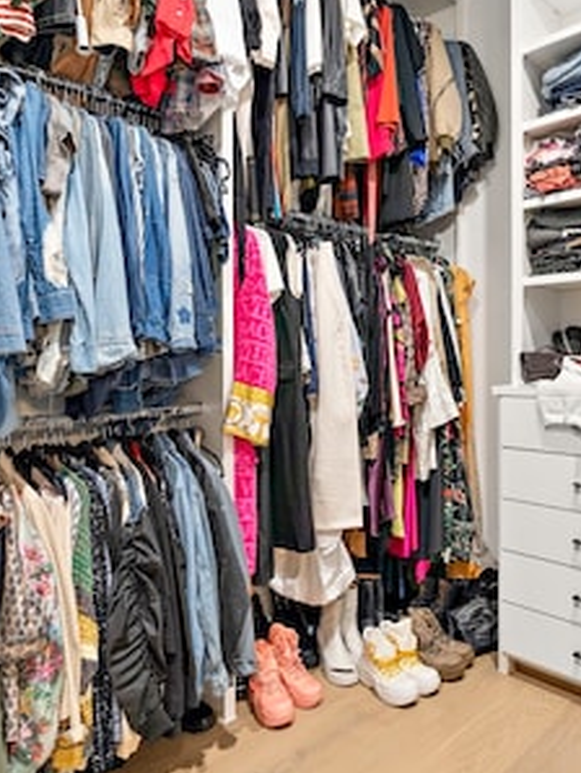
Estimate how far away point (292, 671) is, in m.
2.064
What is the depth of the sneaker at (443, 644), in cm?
223.2
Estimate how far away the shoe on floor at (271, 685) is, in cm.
194.7
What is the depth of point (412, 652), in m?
2.133
